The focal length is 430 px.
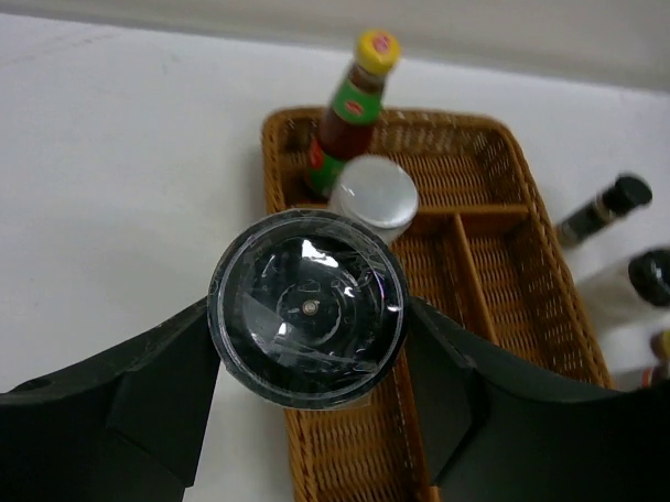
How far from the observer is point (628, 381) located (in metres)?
0.46

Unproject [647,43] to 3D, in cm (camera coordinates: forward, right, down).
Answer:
(66.1, 47.4, -31.5)

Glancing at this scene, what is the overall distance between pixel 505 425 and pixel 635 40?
2.639 ft

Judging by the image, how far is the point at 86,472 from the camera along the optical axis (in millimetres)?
66

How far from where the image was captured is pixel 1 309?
35.6cm

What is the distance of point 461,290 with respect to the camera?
0.43 meters

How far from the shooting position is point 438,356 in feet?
0.33

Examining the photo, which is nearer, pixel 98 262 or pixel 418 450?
pixel 418 450

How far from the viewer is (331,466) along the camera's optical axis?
0.35 metres

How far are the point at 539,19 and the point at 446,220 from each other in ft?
1.22

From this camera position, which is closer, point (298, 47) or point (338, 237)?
point (338, 237)

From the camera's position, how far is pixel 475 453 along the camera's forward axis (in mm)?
75

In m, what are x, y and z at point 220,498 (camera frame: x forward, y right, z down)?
(0.334, -0.091, 0.197)

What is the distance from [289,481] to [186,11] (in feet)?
1.82

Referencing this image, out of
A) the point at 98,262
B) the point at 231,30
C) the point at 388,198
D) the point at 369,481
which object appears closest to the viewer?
the point at 388,198

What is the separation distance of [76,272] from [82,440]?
0.38m

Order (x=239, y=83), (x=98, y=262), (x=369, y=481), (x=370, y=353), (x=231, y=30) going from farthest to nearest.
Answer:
(x=231, y=30) → (x=239, y=83) → (x=98, y=262) → (x=369, y=481) → (x=370, y=353)

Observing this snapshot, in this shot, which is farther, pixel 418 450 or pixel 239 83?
pixel 239 83

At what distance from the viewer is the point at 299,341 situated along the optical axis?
0.13 meters

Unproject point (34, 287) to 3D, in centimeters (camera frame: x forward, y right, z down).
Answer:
(37.0, -26.5, 3.3)

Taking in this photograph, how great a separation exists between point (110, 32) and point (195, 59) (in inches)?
4.16

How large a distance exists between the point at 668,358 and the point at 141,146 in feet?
2.04

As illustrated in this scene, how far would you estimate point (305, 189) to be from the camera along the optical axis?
0.47m
